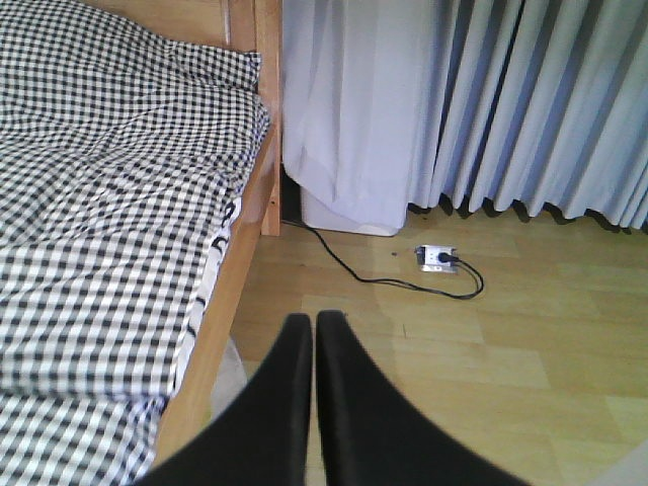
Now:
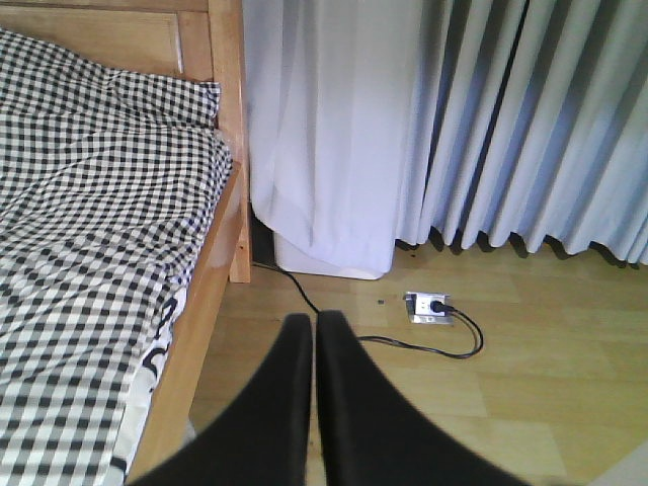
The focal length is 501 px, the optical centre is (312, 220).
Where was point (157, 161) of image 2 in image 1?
[211, 113]
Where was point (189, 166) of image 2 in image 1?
[237, 117]
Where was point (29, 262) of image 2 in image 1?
[126, 170]
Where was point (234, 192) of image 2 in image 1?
[269, 152]
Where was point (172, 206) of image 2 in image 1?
[225, 145]
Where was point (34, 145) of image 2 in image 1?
[114, 96]
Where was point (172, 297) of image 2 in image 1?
[231, 202]
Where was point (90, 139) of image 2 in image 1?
[158, 93]
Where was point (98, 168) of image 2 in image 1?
[165, 116]
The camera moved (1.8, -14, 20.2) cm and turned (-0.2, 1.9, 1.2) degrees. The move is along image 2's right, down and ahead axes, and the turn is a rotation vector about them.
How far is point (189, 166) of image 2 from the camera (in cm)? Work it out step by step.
Match in image 1: (237, 117)
Lens distortion: small
Without the rotation = (237, 117) rotated by (0.2, -1.9, -1.2) degrees = (218, 116)
Parallax in y = 116 - 166 = -50 px
Pixels from centre = 116 - 220 = -104 px
Depth = (focal length · move down - pixels from centre · move ahead) / parallax = (501 · (-14) - (-104) · 20.2) / (-50) = (-7014 - (-2100.8)) / (-50) = -4913.2 / (-50) = 98.3 cm
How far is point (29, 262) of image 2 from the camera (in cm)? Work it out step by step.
Match in image 1: (126, 170)
Lens distortion: small
Without the rotation = (126, 170) rotated by (0.2, -1.9, -1.2) degrees = (106, 172)
Parallax in y = 172 - 262 = -90 px
Pixels from centre = 172 - 220 = -48 px
Depth = (focal length · move down - pixels from centre · move ahead) / parallax = (501 · (-14) - (-48) · 20.2) / (-90) = (-7014 - (-969.6)) / (-90) = -6044.4 / (-90) = 67.2 cm
